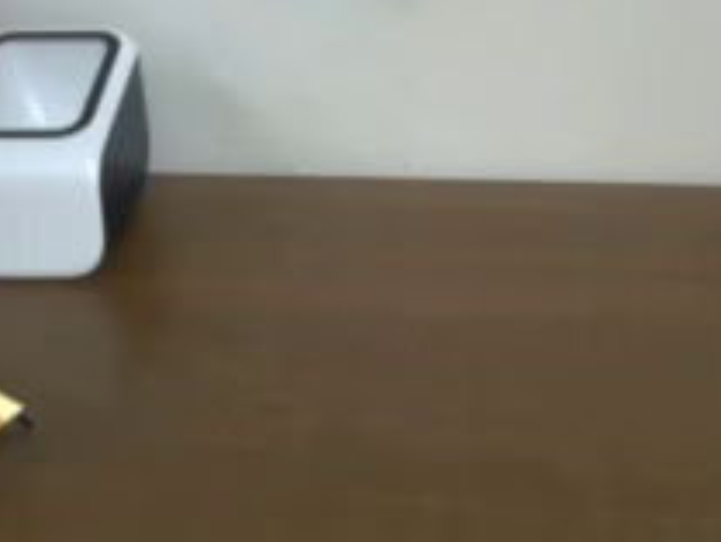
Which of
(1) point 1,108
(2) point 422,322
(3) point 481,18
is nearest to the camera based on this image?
(2) point 422,322

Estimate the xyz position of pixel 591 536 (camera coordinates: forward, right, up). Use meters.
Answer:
(0.361, 0.076, -0.087)

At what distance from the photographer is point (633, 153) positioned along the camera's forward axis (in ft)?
2.002

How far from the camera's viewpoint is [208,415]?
0.436 metres

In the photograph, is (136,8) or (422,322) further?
(136,8)

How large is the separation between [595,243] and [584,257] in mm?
15

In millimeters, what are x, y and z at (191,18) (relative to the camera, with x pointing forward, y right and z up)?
(618, -90, 136)

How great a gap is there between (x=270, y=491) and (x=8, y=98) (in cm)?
27.0

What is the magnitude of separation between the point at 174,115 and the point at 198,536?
32.9 centimetres

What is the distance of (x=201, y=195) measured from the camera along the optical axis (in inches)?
24.74

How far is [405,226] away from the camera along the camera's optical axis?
1.900 ft

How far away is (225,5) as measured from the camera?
61.0 centimetres

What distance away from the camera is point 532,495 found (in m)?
0.381

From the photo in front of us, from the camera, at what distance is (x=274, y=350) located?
479 mm

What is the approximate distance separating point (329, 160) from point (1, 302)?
0.664 feet

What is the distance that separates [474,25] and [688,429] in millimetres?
269

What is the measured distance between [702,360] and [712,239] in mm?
116

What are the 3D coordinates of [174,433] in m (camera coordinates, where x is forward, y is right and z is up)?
(0.428, -0.070, -0.062)

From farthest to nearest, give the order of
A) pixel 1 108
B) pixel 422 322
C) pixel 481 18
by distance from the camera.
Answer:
pixel 481 18, pixel 1 108, pixel 422 322

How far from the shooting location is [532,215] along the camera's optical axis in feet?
1.919

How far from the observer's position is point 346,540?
36.6 centimetres
